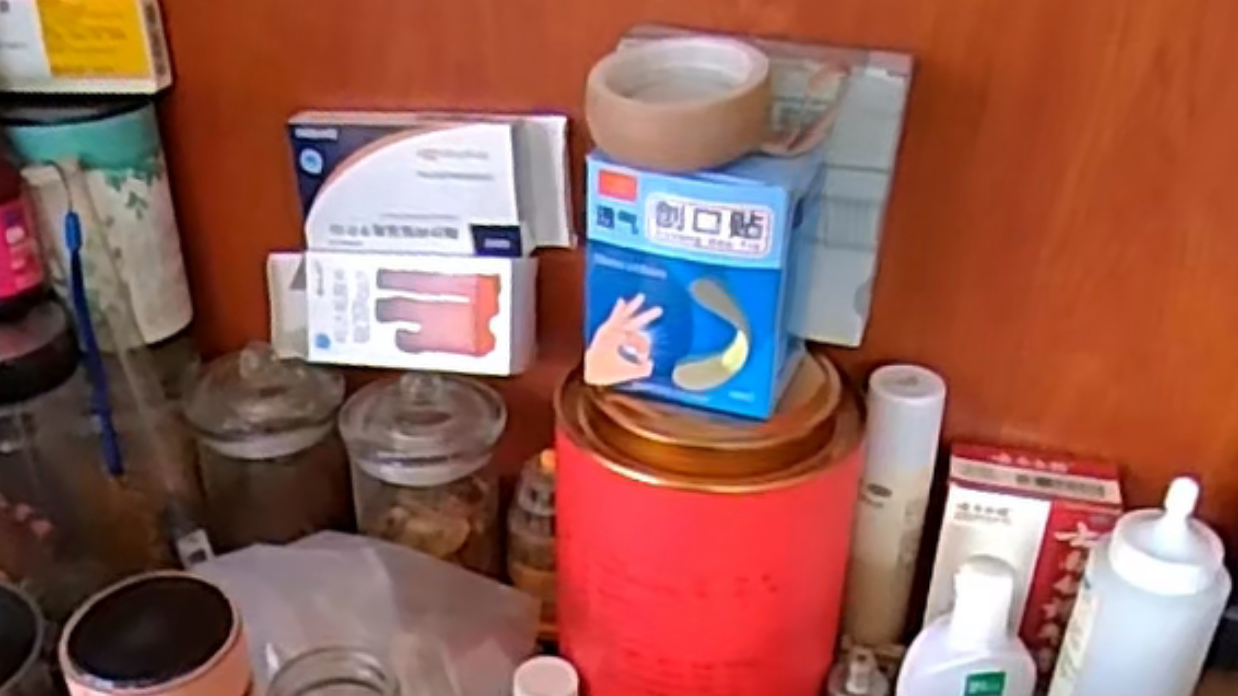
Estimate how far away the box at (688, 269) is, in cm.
49.8
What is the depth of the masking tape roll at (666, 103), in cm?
46.3
